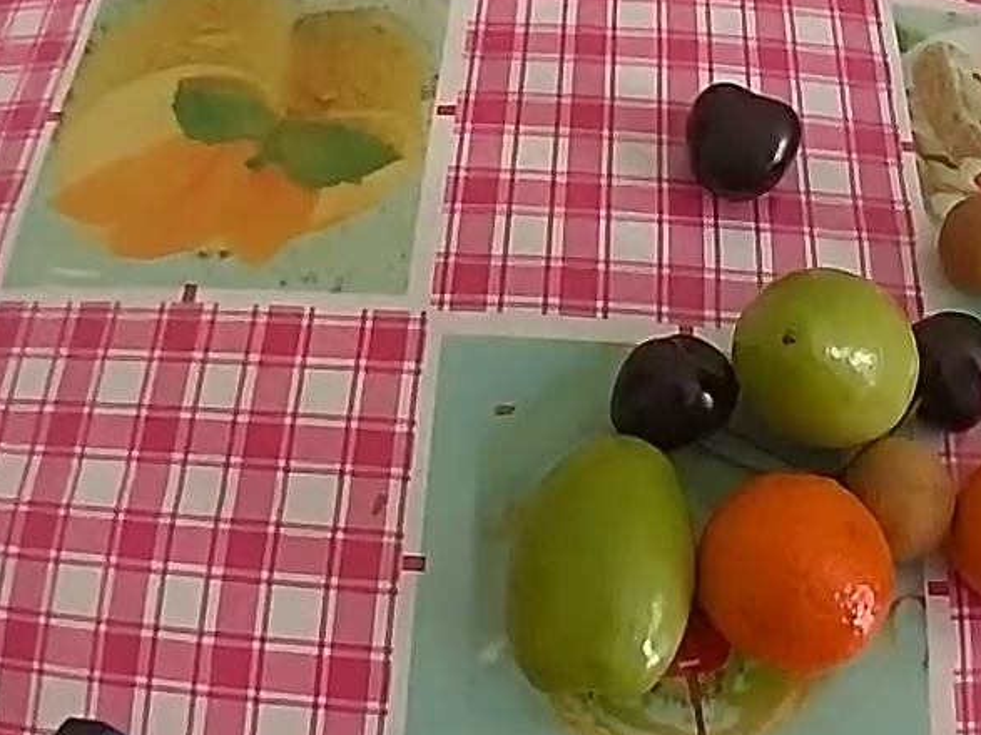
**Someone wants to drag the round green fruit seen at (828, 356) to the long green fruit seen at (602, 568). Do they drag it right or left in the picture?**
Left.

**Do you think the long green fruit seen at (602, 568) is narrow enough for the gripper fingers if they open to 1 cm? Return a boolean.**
False

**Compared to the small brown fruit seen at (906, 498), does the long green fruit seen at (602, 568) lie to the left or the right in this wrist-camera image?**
Left.

